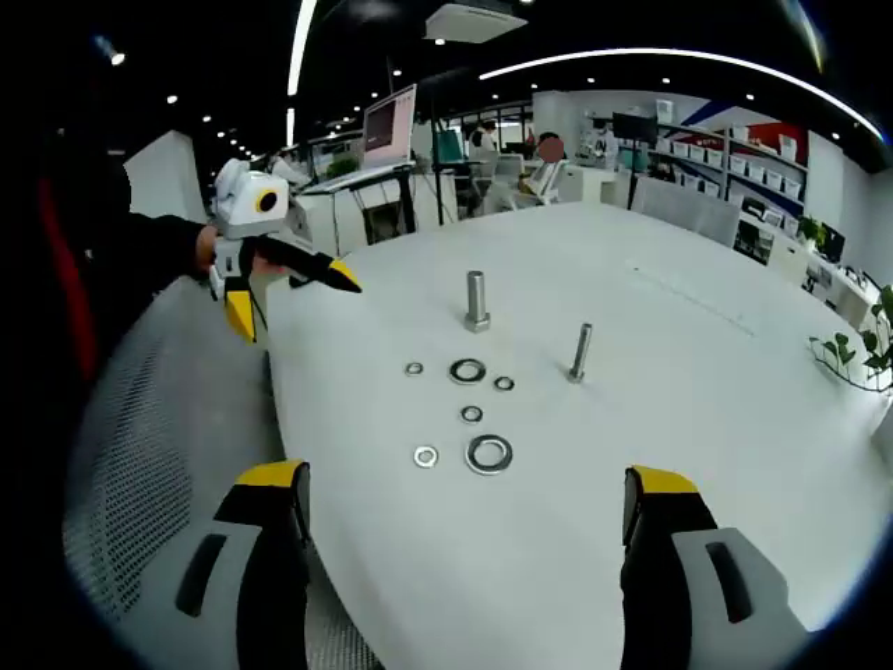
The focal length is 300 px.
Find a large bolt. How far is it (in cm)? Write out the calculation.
Position in the image: (476, 320)
Endpoints: (477, 271), (477, 332)
Size in the image = 332 - 271 = 61 px
True size: about 6.9 cm
Depth = focal length * true size / size in the image = 300 * 6.9 / 61 = 33.9 cm
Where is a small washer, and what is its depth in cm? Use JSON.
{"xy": [426, 454], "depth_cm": 21.3}
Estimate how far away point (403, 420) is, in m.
0.241
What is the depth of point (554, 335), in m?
0.319
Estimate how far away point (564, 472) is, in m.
0.188
